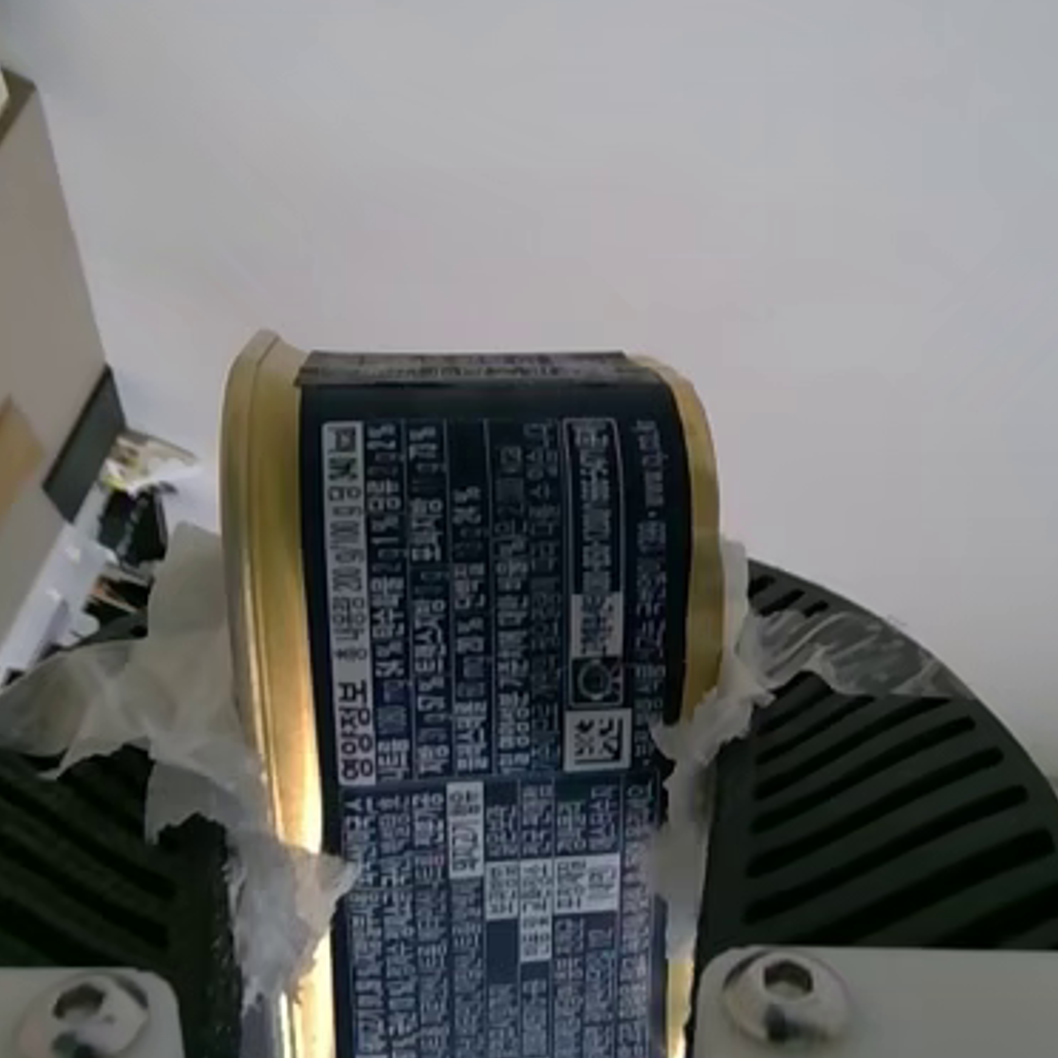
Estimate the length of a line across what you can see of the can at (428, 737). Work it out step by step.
Real size ≈ 3.7 cm
Opposite edges: (257, 747), (651, 724)
Size in the image = √((651 - 257)² + (747 - 724)²) = 395 px
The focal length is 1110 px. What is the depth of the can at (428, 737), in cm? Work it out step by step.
Depth = focal length · real size / size in the image = 1110 · 3.7 / 395 = 10.4 cm
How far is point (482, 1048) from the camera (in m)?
0.113
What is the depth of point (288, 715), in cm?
10.0
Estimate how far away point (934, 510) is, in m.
0.988
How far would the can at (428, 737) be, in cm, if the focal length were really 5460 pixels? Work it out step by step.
Depth = focal length · real size / size in the image = 5460 · 3.7 / 395 = 51.1 cm
